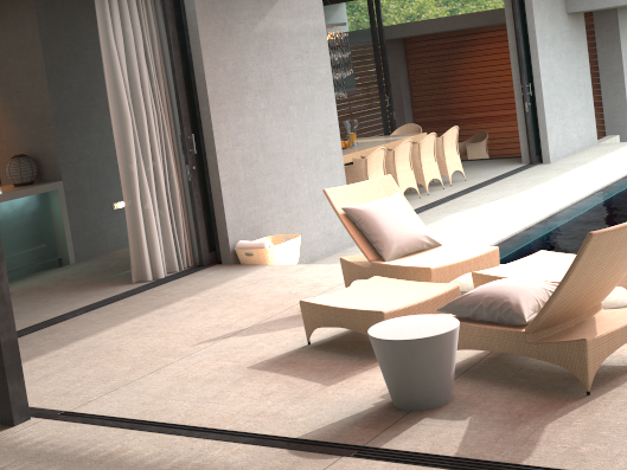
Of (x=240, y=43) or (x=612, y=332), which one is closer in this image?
(x=612, y=332)

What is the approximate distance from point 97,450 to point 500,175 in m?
11.4

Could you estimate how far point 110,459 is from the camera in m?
5.19

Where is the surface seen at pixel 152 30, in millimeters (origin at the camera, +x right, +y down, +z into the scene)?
(-1518, -1931, 9734)

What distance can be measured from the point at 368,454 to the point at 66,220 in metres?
7.05

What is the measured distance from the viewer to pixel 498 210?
42.6ft

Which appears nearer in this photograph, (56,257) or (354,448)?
(354,448)

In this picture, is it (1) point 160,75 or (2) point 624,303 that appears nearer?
(2) point 624,303

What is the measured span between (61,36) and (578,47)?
1010 cm

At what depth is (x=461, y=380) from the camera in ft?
18.9

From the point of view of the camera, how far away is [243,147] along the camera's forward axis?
10222 mm

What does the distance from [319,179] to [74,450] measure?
629cm

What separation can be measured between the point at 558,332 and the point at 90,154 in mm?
7053

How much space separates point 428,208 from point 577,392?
27.9 feet

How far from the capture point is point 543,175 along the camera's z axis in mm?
15493

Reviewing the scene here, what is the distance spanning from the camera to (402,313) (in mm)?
6367

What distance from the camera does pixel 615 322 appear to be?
5540 millimetres

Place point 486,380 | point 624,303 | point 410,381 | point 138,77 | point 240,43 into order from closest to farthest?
point 410,381, point 486,380, point 624,303, point 138,77, point 240,43

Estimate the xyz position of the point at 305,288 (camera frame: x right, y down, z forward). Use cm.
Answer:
(-7, 43, 857)

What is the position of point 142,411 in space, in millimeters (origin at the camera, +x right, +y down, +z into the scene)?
(-960, 989, 5944)

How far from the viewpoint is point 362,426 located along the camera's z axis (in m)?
5.25

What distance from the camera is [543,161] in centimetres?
1684

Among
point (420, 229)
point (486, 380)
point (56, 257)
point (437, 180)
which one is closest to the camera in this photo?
point (486, 380)
